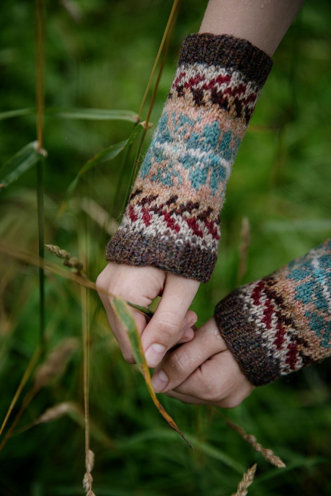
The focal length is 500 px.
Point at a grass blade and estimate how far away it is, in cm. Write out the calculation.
Position in the image: (140, 357)
Opposite edges: (116, 296), (192, 448)
Apparent size = sqrt((192 - 116)^2 + (448 - 296)^2) = 170 px
Physical size ≈ 12.0 cm
Depth = focal length * physical size / apparent size = 500 * 12.0 / 170 = 35.3 cm
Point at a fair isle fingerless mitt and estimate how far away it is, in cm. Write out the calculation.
Position in the image: (191, 158)
Opposite edges: (155, 265), (232, 37)
Apparent size = sqrt((232 - 155)^2 + (265 - 37)^2) = 241 px
Physical size ≈ 18.8 cm
Depth = focal length * physical size / apparent size = 500 * 18.8 / 241 = 39.0 cm
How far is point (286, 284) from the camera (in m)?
0.432
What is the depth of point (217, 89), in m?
0.384
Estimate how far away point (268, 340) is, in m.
0.423
